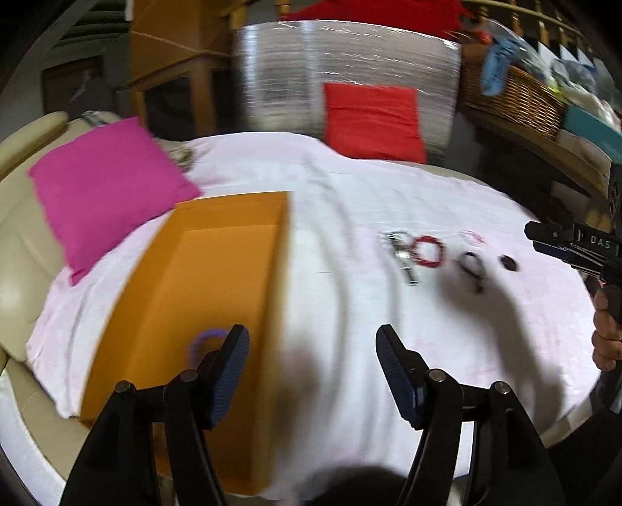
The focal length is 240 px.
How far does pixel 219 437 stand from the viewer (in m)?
0.172

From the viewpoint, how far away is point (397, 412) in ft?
0.608

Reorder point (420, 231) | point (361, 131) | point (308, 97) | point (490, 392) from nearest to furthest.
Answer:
point (490, 392), point (420, 231), point (361, 131), point (308, 97)

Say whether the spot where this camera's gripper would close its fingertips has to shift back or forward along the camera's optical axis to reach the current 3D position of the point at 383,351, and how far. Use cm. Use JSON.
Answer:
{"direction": "back", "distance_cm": 3.1}

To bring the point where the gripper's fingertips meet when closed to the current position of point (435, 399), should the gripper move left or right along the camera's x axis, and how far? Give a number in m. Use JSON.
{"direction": "right", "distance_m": 0.041}

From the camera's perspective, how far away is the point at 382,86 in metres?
0.773

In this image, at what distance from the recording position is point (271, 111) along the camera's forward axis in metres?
0.929

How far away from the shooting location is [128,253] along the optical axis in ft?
1.232

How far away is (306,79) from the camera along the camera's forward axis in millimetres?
808

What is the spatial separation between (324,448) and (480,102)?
1.040m

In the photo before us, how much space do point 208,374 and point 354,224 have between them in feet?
1.149

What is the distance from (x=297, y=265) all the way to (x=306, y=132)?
36.01 inches

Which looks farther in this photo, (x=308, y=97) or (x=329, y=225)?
(x=308, y=97)

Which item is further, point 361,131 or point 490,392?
point 361,131

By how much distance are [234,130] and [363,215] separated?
36.05 inches

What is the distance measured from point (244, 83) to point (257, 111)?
0.161 m

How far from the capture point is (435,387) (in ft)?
0.215

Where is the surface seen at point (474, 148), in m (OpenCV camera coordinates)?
(0.842, -0.605, 0.895)

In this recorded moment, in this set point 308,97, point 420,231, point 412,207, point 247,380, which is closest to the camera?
point 247,380

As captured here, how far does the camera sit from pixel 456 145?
90.6 cm

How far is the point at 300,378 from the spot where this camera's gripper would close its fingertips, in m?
0.113

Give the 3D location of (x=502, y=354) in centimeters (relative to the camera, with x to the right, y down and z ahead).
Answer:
(23.6, 10.7, 20.8)

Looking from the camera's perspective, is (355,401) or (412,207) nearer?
(355,401)

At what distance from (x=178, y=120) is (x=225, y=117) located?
0.217 metres

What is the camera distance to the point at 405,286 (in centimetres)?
29.2

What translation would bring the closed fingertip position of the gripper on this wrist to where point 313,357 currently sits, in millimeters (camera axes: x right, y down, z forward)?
(3, 57, 101)

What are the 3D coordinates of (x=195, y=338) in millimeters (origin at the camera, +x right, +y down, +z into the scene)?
(-131, 82, 243)
